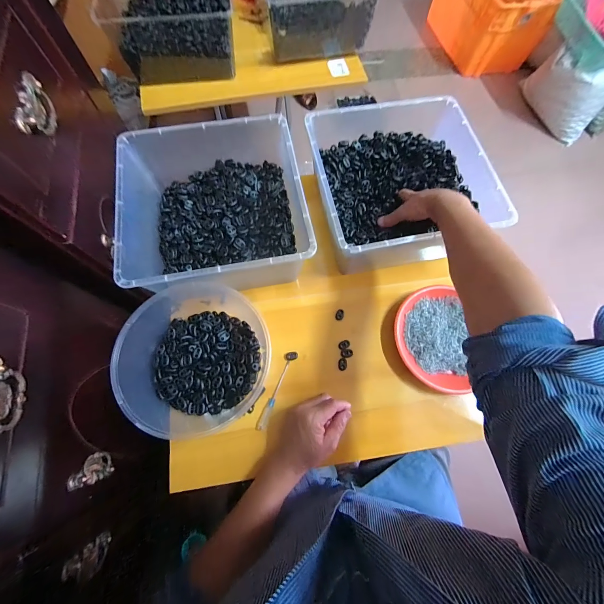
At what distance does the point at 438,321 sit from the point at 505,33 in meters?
1.70

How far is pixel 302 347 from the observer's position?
51.5 centimetres

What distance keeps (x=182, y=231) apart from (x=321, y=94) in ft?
4.18

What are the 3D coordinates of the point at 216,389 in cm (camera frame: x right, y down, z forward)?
(-14.6, 15.1, 47.7)

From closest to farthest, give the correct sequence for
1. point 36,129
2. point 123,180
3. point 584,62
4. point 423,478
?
point 36,129, point 123,180, point 423,478, point 584,62

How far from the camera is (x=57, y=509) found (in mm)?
352

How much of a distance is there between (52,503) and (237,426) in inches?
9.49

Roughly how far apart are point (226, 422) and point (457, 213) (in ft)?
1.57

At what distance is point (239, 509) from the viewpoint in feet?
1.32

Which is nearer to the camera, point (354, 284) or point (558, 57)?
point (354, 284)

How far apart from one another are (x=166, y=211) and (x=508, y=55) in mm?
2033

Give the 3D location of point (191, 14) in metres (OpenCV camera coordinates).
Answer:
(-0.267, -0.699, 0.675)

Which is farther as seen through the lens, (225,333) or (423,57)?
(423,57)

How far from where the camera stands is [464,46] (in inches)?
56.70

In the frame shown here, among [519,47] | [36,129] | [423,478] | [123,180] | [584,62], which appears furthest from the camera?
[519,47]

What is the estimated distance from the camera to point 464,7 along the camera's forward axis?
1382 mm

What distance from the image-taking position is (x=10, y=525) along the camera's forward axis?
0.29m

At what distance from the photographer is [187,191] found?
567 mm

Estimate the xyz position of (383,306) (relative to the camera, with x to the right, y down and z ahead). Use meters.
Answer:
(0.157, 0.010, 0.535)

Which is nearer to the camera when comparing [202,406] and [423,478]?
[202,406]

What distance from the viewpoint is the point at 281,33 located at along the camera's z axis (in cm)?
80.3

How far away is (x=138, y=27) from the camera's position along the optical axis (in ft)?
2.19

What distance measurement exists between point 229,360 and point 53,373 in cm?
23.7
